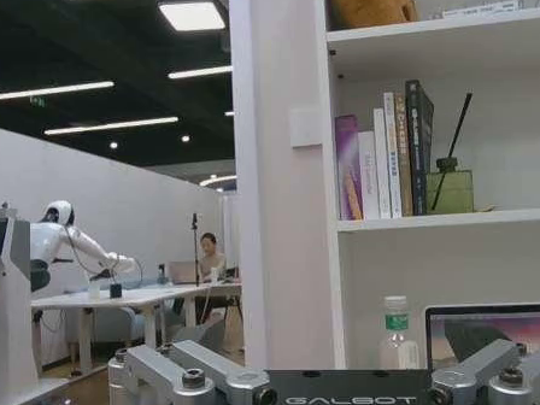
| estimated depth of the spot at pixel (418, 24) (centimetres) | 81 |
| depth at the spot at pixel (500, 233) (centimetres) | 96 |
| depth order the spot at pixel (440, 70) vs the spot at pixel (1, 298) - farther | spot at pixel (1, 298) |
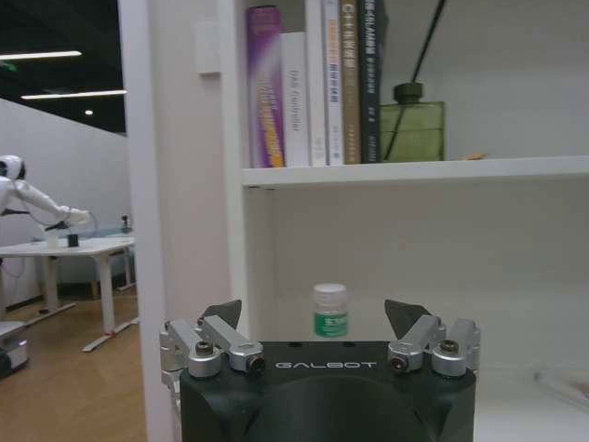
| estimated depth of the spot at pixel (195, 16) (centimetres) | 63 |
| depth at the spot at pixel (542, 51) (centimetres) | 59 |
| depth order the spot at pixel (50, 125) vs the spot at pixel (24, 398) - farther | spot at pixel (50, 125) |
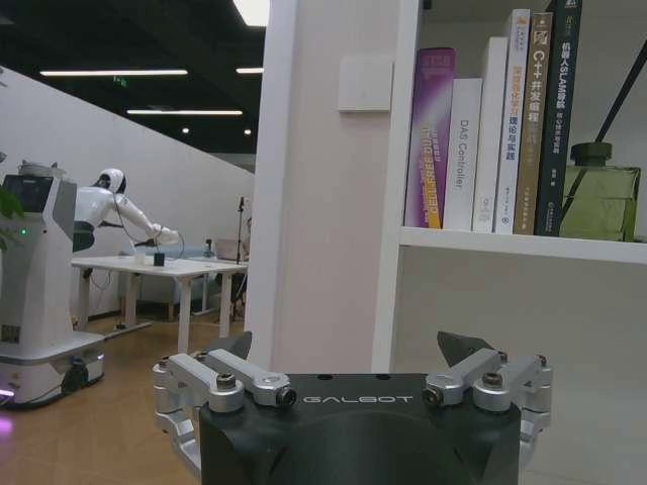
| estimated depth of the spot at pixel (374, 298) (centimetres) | 64 |
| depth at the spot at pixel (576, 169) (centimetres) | 45 |
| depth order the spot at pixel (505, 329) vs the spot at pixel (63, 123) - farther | spot at pixel (63, 123) |
